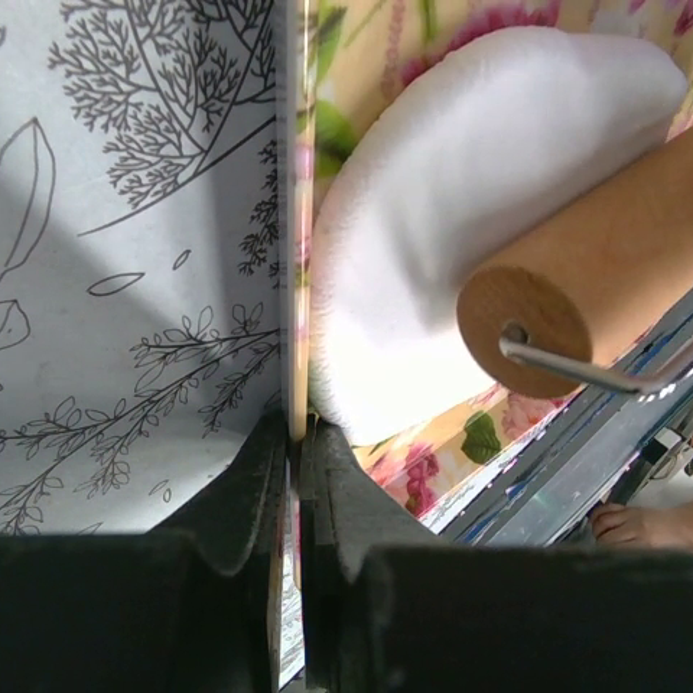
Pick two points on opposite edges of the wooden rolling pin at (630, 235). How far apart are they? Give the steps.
True span: about 2.8 cm
Edges: (596, 188), (677, 299)
Apparent span = sqrt((677 - 596)^2 + (299 - 188)^2) = 137 px
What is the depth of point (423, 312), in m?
0.132
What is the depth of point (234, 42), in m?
0.081
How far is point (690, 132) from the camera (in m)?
0.147
